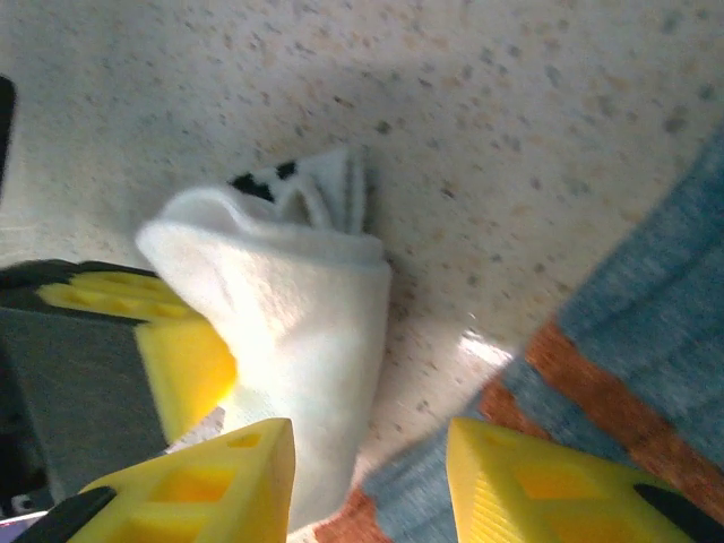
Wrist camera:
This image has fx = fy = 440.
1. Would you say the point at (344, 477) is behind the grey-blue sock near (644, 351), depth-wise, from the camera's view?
yes
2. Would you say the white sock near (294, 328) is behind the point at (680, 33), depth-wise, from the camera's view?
yes
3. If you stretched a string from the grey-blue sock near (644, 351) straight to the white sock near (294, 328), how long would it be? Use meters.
0.073 meters
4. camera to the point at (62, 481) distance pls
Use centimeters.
11.9 centimeters
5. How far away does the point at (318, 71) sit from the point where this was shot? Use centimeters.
12.2 centimeters
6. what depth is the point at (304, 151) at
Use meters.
0.133 meters
